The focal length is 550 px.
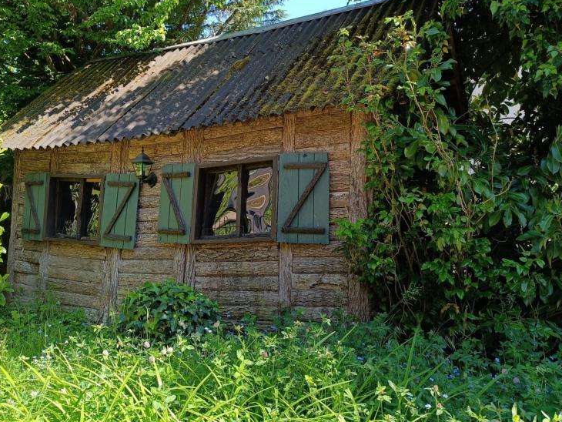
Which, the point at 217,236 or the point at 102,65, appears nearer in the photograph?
the point at 217,236

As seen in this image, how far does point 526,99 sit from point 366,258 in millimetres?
2630

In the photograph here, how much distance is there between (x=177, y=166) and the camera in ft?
24.8

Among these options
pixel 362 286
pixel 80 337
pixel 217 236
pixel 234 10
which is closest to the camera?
pixel 80 337

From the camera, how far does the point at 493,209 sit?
5226 mm

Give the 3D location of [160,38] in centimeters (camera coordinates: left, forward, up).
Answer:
(230, 1024, 330)

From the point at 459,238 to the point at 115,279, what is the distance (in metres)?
5.05

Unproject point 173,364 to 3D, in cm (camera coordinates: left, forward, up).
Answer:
(82, 418, -116)

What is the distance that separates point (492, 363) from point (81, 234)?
21.2 ft

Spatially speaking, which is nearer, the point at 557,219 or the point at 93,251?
the point at 557,219

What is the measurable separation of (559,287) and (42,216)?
24.1ft

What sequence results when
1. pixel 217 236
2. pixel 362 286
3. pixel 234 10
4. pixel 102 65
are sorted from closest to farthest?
1. pixel 362 286
2. pixel 217 236
3. pixel 102 65
4. pixel 234 10

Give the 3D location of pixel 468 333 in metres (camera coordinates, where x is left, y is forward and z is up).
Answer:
(-1.78, 5.50, -1.17)

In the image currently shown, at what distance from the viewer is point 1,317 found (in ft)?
23.2

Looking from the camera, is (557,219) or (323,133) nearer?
(557,219)

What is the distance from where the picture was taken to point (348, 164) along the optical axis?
6.44 m

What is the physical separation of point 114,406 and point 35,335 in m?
3.73

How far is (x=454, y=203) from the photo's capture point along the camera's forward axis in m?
5.44

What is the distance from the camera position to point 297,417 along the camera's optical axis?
3.10 m

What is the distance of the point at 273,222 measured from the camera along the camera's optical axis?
6.80 meters

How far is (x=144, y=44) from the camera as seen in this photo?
993cm

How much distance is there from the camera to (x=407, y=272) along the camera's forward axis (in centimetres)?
602

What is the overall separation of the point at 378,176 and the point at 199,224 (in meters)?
2.66
